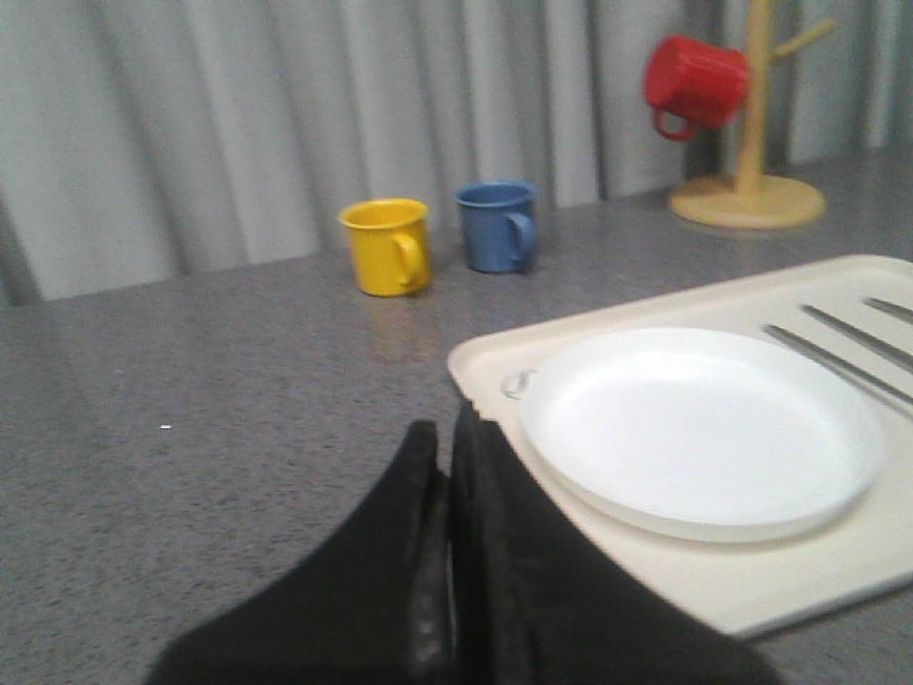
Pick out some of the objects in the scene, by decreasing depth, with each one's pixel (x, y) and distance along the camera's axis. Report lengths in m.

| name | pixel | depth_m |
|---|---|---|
| wooden mug holder | [751, 197] | 0.729 |
| red mug | [705, 84] | 0.651 |
| blue mug | [497, 217] | 0.612 |
| yellow mug | [390, 251] | 0.591 |
| white plate | [682, 433] | 0.397 |
| beige tray | [746, 590] | 0.300 |

